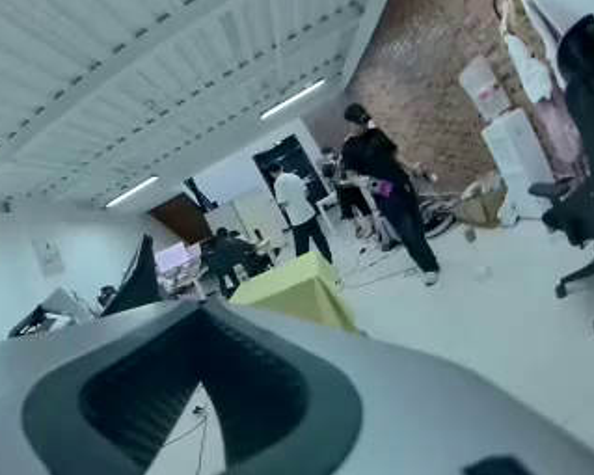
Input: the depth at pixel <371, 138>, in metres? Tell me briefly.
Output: About 2.59 m.
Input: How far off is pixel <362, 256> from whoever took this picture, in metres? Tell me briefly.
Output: That's 3.99 m.
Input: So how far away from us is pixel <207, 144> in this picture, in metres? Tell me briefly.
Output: I'd say 4.69 m.
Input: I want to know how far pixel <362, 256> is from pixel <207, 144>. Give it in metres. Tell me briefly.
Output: The distance is about 3.18 m.
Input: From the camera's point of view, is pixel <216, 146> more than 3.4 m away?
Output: Yes
